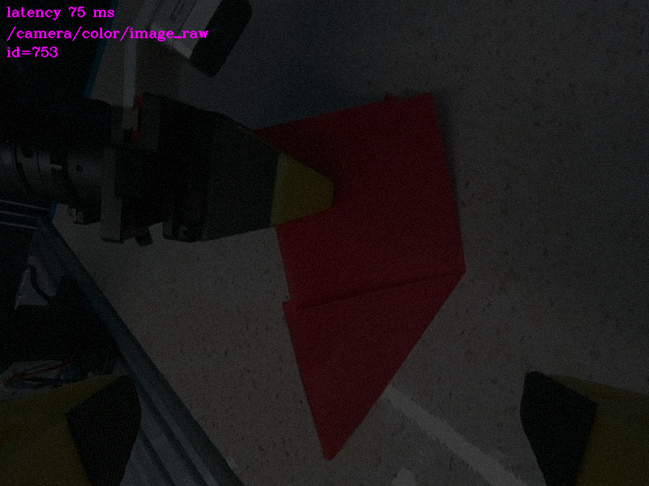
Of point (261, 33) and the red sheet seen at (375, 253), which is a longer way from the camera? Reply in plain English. Checking point (261, 33) against the red sheet seen at (375, 253), the farther from the camera turns out to be point (261, 33).
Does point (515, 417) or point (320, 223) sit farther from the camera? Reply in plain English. Between point (320, 223) and point (515, 417), the one that lies farther from the camera is point (320, 223).
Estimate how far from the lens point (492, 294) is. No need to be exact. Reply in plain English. Point (492, 294) lies at roughly 0.19 m from the camera.
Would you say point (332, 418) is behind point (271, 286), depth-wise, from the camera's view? No
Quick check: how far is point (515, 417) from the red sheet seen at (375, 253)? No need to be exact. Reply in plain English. The distance from point (515, 417) to the red sheet seen at (375, 253) is 0.10 m.
